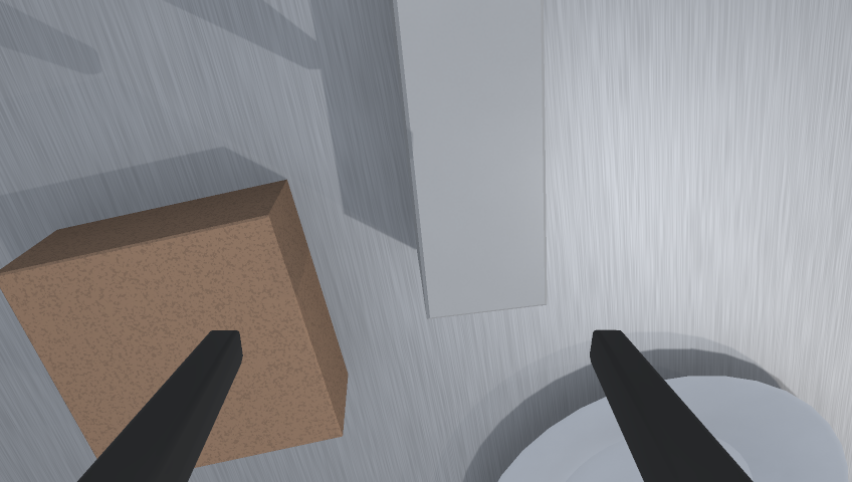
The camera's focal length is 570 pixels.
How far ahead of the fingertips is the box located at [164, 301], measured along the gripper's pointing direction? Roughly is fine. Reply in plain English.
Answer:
8 centimetres forward.
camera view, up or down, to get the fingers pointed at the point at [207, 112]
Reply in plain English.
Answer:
Up from the camera's view.
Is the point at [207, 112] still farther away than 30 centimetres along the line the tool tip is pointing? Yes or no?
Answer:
no
